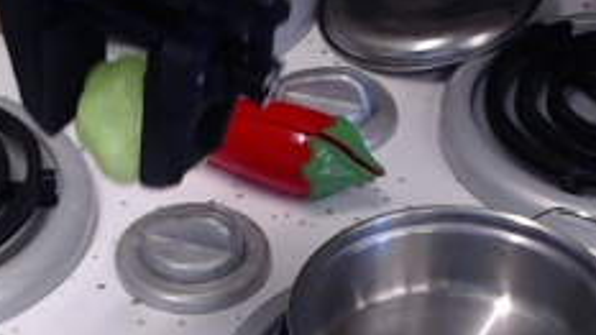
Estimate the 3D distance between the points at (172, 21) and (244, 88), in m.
0.027
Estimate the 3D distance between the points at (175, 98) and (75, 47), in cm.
5.5
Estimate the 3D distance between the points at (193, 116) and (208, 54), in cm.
1.8
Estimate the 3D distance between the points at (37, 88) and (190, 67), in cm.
6.3
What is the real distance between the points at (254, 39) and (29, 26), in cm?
6.9
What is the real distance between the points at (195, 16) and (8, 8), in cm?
5.8
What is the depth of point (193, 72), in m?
0.401
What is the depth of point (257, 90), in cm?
40.4
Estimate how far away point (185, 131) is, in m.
0.416
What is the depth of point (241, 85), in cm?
40.6
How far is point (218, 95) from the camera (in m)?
0.417
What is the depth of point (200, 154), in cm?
44.5
